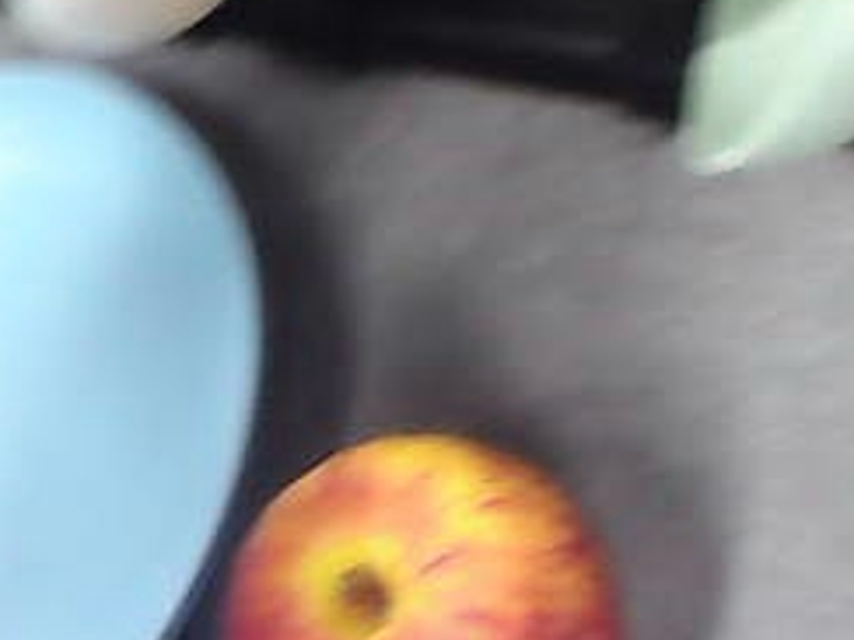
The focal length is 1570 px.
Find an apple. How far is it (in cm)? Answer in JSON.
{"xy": [425, 620], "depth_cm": 27.8}
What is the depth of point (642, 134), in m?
0.38
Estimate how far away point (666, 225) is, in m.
0.36
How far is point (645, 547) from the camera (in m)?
0.33
